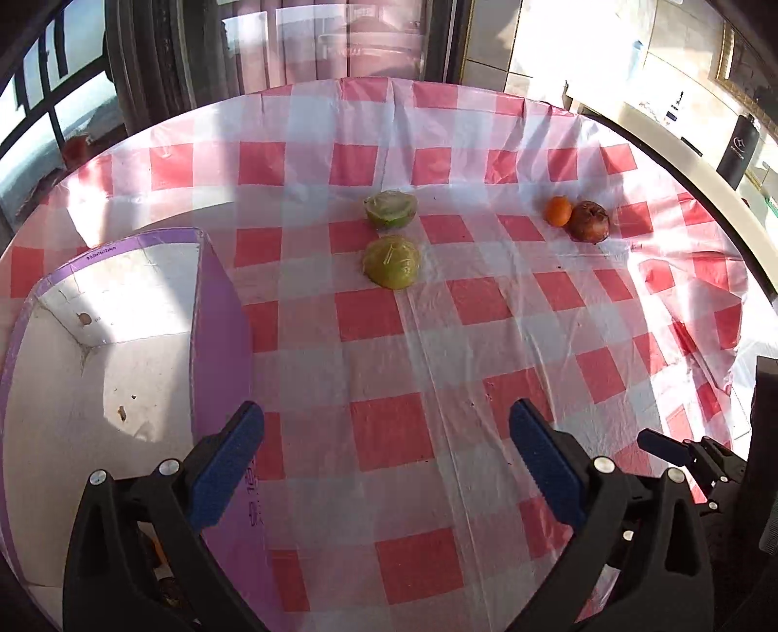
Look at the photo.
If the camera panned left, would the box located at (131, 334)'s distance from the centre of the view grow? No
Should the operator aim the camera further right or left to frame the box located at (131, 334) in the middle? Left
